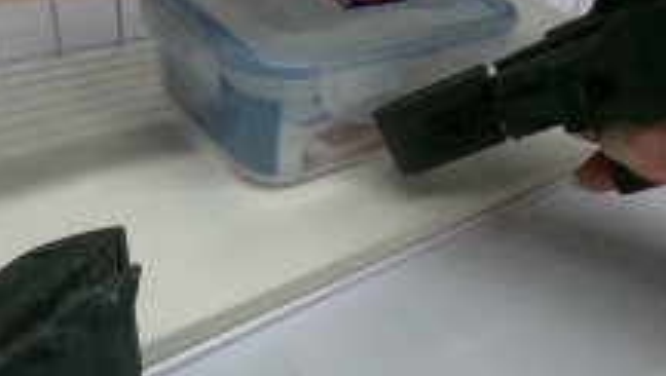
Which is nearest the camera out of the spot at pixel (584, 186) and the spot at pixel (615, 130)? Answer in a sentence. Looking at the spot at pixel (584, 186) and the spot at pixel (615, 130), the camera sits closer to the spot at pixel (615, 130).
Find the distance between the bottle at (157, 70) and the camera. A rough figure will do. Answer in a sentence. I can't find the bottle in this picture.
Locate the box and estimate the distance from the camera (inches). (319, 35), 9 inches
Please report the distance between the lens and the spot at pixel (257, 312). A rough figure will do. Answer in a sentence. From the lens, the spot at pixel (257, 312) is about 8 inches away.
